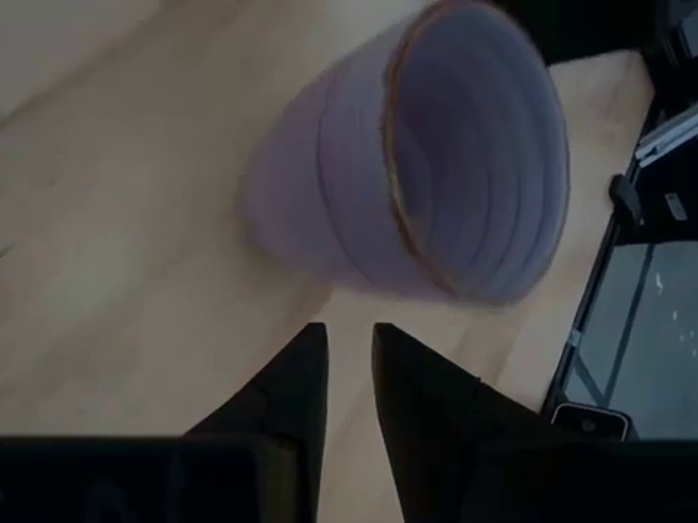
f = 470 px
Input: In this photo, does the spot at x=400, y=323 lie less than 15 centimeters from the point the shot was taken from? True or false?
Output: False.
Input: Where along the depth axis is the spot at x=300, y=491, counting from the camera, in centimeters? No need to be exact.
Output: 6 centimeters.
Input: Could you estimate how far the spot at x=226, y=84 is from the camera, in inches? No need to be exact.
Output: 8 inches.
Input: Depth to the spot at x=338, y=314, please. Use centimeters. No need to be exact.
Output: 24 centimeters.
